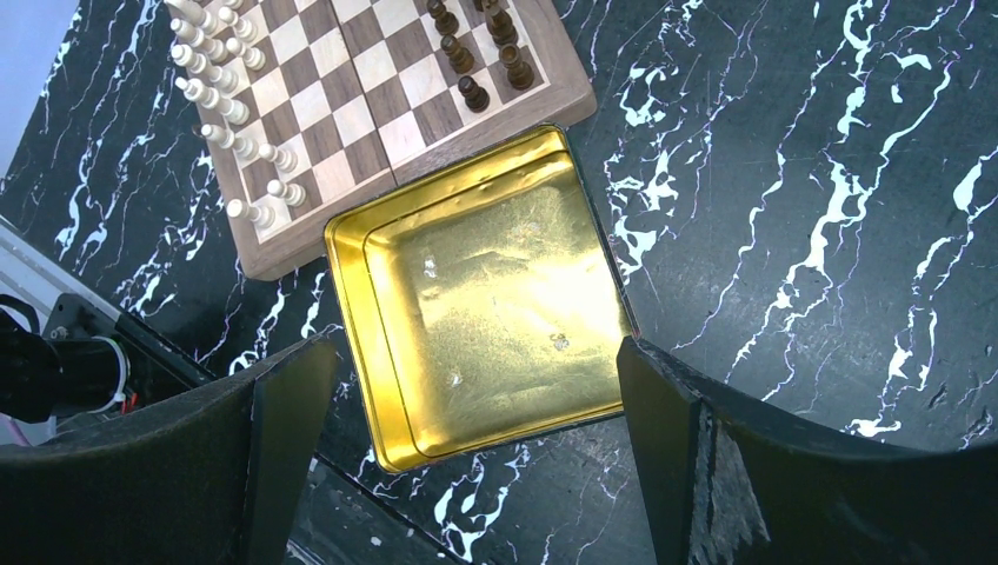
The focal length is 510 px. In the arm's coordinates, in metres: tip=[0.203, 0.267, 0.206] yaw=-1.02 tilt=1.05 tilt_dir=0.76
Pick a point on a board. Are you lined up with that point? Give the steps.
Board: at (351, 99)
Where the gripper would land if it went straight down: (584, 352)
Error right in the image ≈ -0.158 m
Error up in the image ≈ 0.184 m
Image right, in the arm's axes = (cos(yaw), sin(yaw)) = (cos(-1.02), sin(-1.02)) = (0.523, -0.852)
Image up, in the arm's axes = (-sin(yaw), cos(yaw)) = (0.852, 0.523)
Move = error right × image right + error up × image up = -0.158 × (0.523, -0.852) + 0.184 × (0.852, 0.523) = (0.074, 0.231) m
Goal = tip + move = (0.203, 0.267) + (0.074, 0.231) = (0.277, 0.498) m
Length of the move = √(0.074² + 0.231²) = 0.243 m
Lined up (within 0.02 m)? 0.243 ≥ 0.02, so no
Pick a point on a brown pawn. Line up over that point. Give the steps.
Brown pawn: at (476, 97)
Where the gripper would land if it went straight down: (584, 352)
Error right in the image ≈ -0.058 m
Error up in the image ≈ 0.162 m
Image right, in the arm's axes = (cos(yaw), sin(yaw)) = (cos(-1.02), sin(-1.02)) = (0.523, -0.852)
Image up, in the arm's axes = (-sin(yaw), cos(yaw)) = (0.852, 0.523)
Move = error right × image right + error up × image up = -0.058 × (0.523, -0.852) + 0.162 × (0.852, 0.523) = (0.108, 0.134) m
Goal = tip + move = (0.203, 0.267) + (0.108, 0.134) = (0.311, 0.401) m
Length of the move = √(0.108² + 0.134²) = 0.172 m
Lined up to begin with (within 0.02 m)? 0.172 ≥ 0.02, so no
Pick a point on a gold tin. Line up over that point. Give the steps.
Gold tin: at (486, 324)
Where the gripper would land if it went straight down: (584, 352)
Error right in the image ≈ -0.066 m
Error up in the image ≈ 0.019 m
Image right, in the arm's axes = (cos(yaw), sin(yaw)) = (cos(-1.02), sin(-1.02)) = (0.523, -0.852)
Image up, in the arm's axes = (-sin(yaw), cos(yaw)) = (0.852, 0.523)
Move = error right × image right + error up × image up = -0.066 × (0.523, -0.852) + 0.019 × (0.852, 0.523) = (-0.018, 0.066) m
Goal = tip + move = (0.203, 0.267) + (-0.018, 0.066) = (0.185, 0.333) m
Length of the move = √((-0.018)² + 0.066²) = 0.068 m
Lined up to begin with (within 0.02 m)? 0.068 ≥ 0.02, so no
